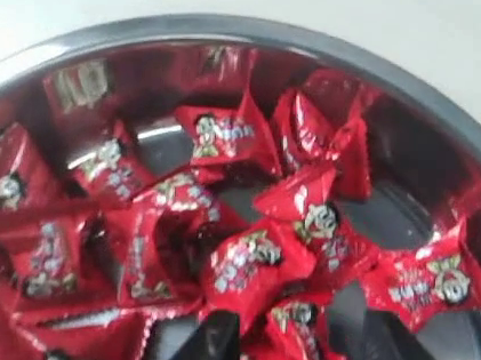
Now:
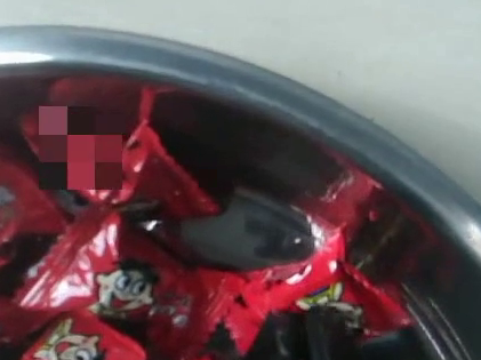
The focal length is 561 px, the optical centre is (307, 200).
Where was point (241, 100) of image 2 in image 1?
[437, 119]
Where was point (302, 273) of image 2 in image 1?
[428, 248]
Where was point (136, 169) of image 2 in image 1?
[342, 145]
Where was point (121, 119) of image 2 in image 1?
[341, 112]
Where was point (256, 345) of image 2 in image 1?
on the gripper
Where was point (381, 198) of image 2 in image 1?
out of view
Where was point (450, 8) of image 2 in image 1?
out of view
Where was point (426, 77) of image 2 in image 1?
out of view
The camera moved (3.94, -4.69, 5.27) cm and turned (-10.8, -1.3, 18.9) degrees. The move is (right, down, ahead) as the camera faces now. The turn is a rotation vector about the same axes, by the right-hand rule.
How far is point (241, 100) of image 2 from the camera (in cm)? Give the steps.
Same point in image 1: (437, 119)
Lens distortion: small
With the camera's turn undone = (437, 119) rotated by (10.8, 1.3, -18.9) degrees = (404, -35)
Parallax in x = 404 - 241 = 163 px
Pixels from centre = 404 - 307 = 97 px
Depth = (focal length * move right - pixels from centre * move ahead) / parallax = (561 * 3.94 - 97 * 5.27) / 163 = (2210.34 - 511.19) / 163 = 1699.15 / 163 = 10.4 cm
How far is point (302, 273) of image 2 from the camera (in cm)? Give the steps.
Same point in image 1: (428, 248)
Lens distortion: small
With the camera's turn undone = (428, 248) rotated by (10.8, 1.3, -18.9) degrees = (434, 99)
Parallax in y = 99 - 273 = -174 px
Pixels from centre = 99 - 200 = -101 px
Depth = (focal length * move down - pixels from centre * move ahead) / parallax = (561 * (-4.69) - (-101) * 5.27) / (-174) = (-2631.09 - (-532.27)) / (-174) = -2098.82 / (-174) = 12.1 cm
